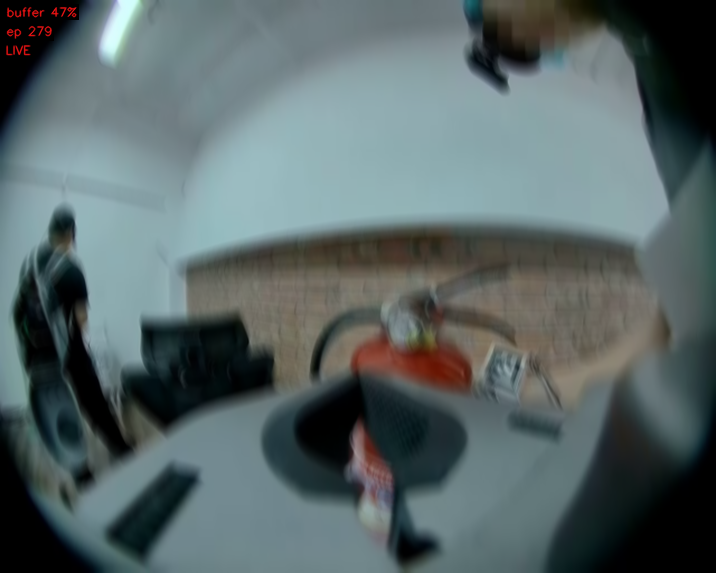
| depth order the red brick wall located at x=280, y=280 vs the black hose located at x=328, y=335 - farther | The red brick wall. |
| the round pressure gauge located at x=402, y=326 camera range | 14.8cm. |
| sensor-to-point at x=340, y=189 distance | 57.4cm. |
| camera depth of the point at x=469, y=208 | 42.8cm. |
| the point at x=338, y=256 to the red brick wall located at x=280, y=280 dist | 36.7cm. |
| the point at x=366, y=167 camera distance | 53.7cm. |
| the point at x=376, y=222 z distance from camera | 53.1cm. |
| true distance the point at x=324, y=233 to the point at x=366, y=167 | 29.4cm. |
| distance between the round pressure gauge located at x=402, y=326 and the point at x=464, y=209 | 48.6cm. |
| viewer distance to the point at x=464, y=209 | 43.3cm. |
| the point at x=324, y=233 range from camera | 64.2cm. |
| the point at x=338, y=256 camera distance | 74.3cm. |
